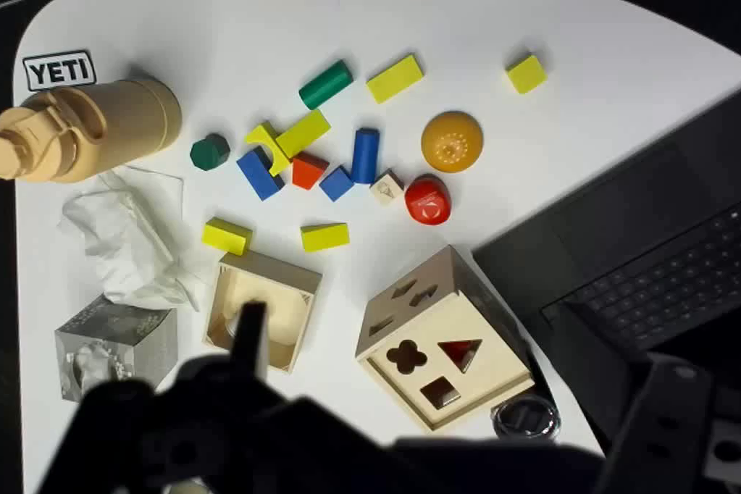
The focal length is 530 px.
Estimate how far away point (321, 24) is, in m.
0.61
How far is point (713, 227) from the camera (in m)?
0.60
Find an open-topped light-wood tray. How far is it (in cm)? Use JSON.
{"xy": [276, 270], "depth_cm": 70.7}
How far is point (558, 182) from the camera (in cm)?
62.9
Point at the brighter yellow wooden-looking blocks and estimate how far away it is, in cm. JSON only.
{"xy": [395, 78], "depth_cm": 59.9}
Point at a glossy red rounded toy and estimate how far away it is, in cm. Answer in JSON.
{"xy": [428, 201], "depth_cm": 62.5}
